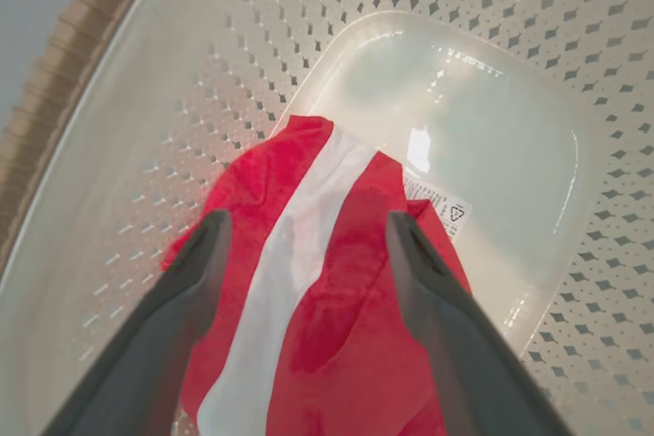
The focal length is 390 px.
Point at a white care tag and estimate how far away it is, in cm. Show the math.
Location: (452, 207)
Edge pixels: (414, 179), (463, 225)
Size in pixels = √((463 - 414)² + (225 - 179)²) = 67 px
Actual size ≈ 4.1 cm
Distance = focal length · actual size / size in pixels = 390 · 4.1 / 67 = 23.9 cm
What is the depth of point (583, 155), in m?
0.231
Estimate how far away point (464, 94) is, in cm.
24.1
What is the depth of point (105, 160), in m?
0.112
